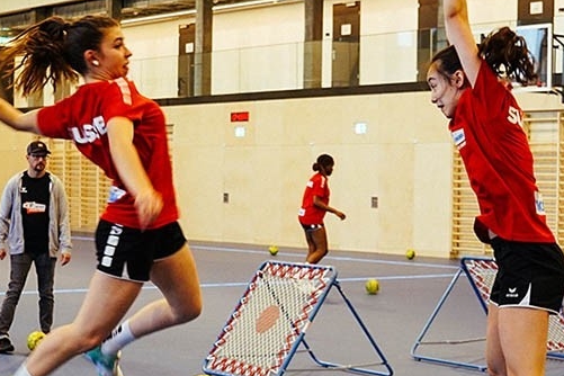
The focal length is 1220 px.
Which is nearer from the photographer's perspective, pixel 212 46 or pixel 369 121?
pixel 369 121

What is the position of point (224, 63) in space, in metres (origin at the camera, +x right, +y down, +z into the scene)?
(-1.40, -3.02, 29.74)

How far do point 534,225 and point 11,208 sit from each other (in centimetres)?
714

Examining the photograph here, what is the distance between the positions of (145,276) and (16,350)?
5.99m

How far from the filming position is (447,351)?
11.4 metres

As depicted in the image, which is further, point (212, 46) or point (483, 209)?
point (212, 46)

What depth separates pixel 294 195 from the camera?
27.6 metres

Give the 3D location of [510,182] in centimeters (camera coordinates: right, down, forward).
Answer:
(91, -2, 490)

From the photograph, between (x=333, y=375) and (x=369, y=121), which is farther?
(x=369, y=121)

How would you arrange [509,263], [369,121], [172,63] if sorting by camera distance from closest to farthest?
[509,263] → [369,121] → [172,63]

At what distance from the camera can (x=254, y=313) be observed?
10097 mm

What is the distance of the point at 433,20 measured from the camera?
1138 inches

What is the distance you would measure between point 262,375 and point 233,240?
65.2 ft

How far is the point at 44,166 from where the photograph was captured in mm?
11189

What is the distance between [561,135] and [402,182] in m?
3.94

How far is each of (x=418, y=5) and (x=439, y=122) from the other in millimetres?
5777

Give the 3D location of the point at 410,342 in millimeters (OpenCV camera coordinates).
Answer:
(1251, 1510, 11921)

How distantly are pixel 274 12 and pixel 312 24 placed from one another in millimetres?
4840

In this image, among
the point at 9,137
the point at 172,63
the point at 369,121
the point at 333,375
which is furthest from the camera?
the point at 9,137

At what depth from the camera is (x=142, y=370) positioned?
995 centimetres

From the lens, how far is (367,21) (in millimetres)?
31411

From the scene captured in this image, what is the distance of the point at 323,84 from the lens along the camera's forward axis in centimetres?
2717

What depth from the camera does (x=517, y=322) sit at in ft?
15.9
